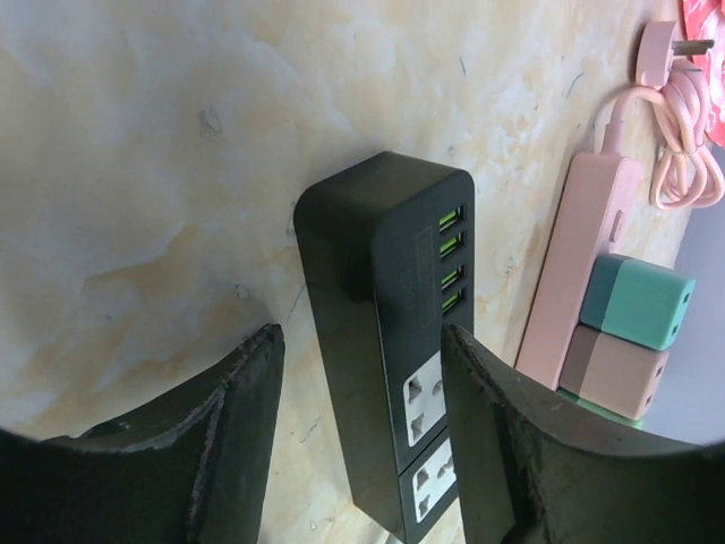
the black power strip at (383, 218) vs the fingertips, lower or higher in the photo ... Higher.
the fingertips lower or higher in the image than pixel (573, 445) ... Higher.
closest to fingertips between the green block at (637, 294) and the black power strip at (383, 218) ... The black power strip.
